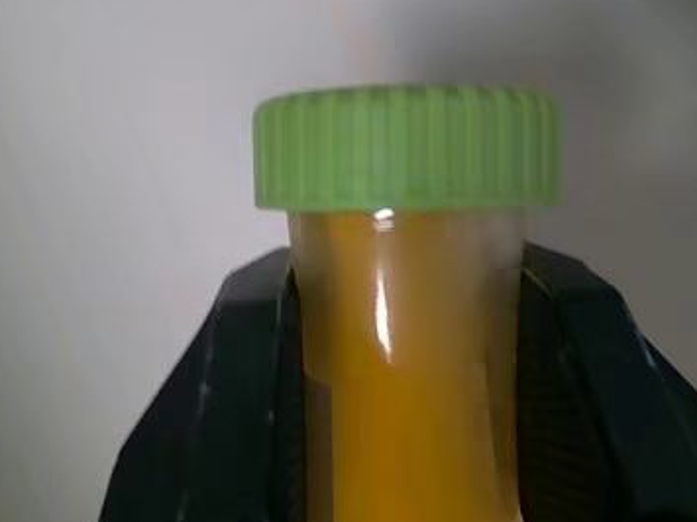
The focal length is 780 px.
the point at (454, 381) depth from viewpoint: 8.1 cm
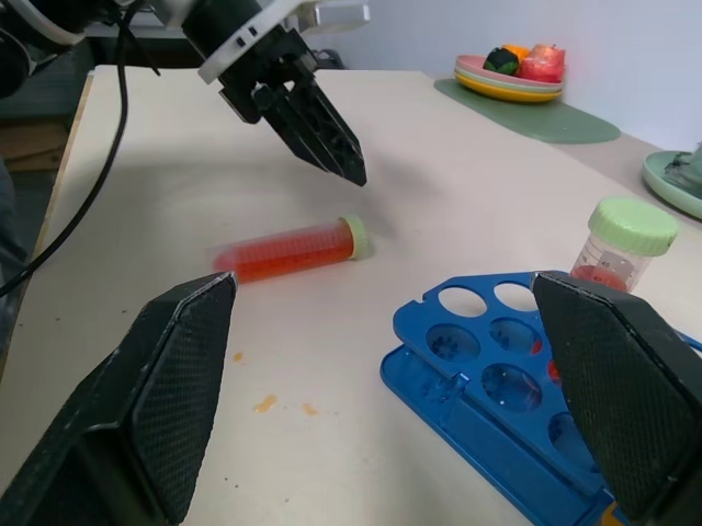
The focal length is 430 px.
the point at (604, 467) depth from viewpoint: 7.3 cm
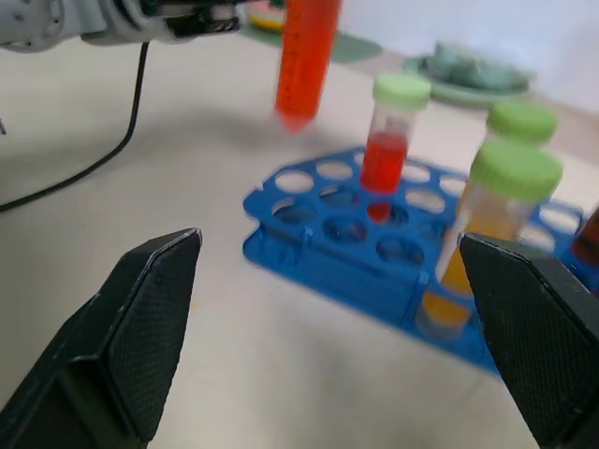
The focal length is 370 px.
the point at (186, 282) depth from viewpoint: 8.7 cm
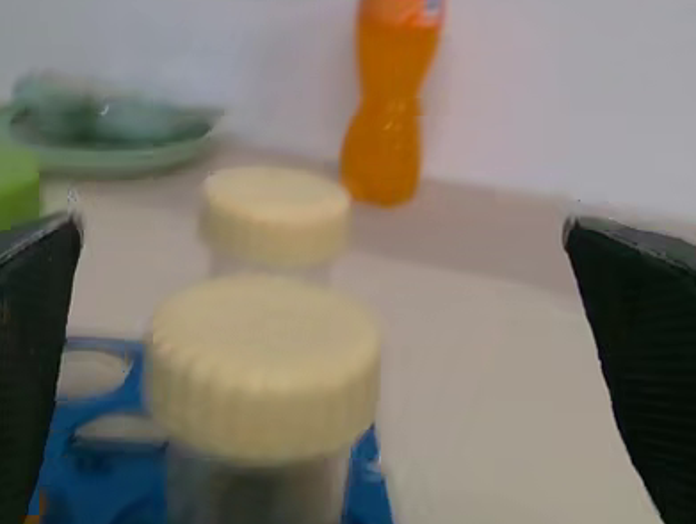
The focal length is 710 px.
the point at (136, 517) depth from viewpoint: 15.3 cm
